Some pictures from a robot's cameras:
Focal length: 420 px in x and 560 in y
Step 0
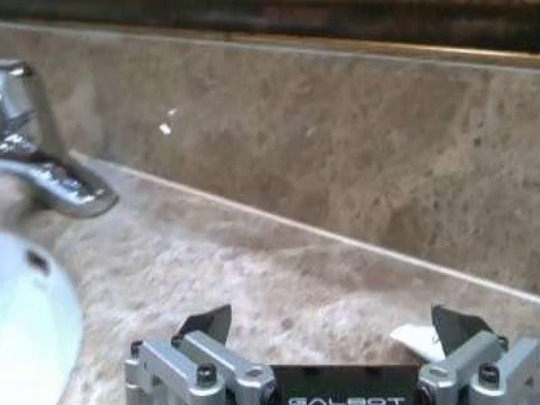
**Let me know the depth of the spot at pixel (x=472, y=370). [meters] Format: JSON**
{"answer_m": 0.126}

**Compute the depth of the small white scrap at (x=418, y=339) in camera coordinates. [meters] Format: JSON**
{"answer_m": 0.266}

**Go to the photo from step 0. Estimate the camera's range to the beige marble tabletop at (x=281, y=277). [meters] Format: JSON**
{"answer_m": 0.344}

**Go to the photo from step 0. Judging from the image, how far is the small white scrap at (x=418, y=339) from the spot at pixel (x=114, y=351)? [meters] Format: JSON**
{"answer_m": 0.208}

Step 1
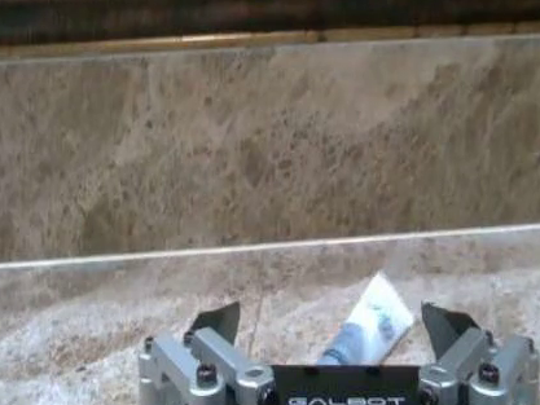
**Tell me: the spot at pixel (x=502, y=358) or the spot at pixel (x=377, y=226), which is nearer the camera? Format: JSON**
{"answer": "spot at pixel (x=502, y=358)"}

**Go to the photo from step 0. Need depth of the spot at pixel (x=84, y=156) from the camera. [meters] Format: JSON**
{"answer_m": 0.567}

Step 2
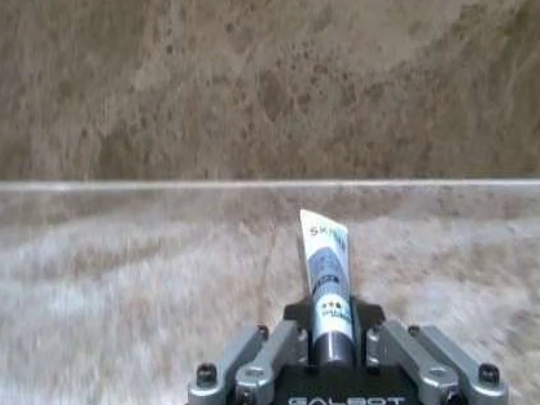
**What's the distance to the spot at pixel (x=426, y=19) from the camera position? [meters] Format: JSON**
{"answer_m": 0.303}

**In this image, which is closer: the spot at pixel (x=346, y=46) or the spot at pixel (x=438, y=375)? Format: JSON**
{"answer": "spot at pixel (x=438, y=375)"}

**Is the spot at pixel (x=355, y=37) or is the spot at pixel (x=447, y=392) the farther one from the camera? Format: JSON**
{"answer": "spot at pixel (x=355, y=37)"}

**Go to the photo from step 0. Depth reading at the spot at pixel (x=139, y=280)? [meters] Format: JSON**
{"answer_m": 0.364}

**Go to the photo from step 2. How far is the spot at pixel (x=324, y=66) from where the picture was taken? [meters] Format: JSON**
{"answer_m": 0.319}

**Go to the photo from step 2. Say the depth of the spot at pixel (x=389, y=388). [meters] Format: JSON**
{"answer_m": 0.128}

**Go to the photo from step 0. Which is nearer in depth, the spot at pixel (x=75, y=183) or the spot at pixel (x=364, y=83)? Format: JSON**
{"answer": "spot at pixel (x=364, y=83)"}

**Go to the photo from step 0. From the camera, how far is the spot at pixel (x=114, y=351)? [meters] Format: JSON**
{"answer_m": 0.307}

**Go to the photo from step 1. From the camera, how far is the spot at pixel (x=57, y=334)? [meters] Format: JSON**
{"answer_m": 0.298}

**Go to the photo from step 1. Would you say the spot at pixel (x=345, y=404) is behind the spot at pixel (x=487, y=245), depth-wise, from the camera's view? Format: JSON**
{"answer": false}

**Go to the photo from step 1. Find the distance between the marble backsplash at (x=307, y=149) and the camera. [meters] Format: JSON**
{"answer_m": 0.330}

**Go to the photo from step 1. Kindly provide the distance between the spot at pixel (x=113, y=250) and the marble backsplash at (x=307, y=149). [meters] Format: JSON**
{"answer_m": 0.172}

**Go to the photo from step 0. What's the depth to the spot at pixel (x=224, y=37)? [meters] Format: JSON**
{"answer_m": 0.384}

